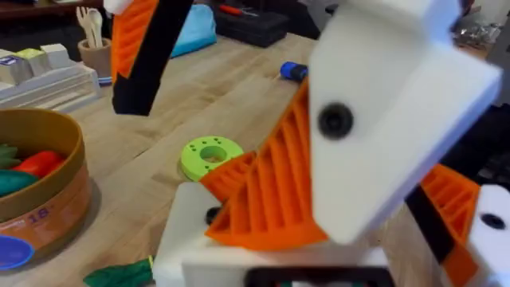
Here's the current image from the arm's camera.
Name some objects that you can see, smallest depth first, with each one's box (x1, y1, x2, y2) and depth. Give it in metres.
brown round container: [0, 109, 90, 259], 0.247 m
red toy vegetable: [12, 151, 64, 179], 0.291 m
lime green ring: [181, 136, 243, 182], 0.385 m
small yellow box: [15, 49, 51, 77], 0.442 m
wooden utensil cup: [78, 38, 112, 78], 0.523 m
wooden fork: [76, 6, 96, 48], 0.531 m
blue cylinder: [280, 61, 308, 82], 0.646 m
light blue pouch: [171, 4, 217, 57], 0.728 m
black case: [215, 10, 288, 48], 0.788 m

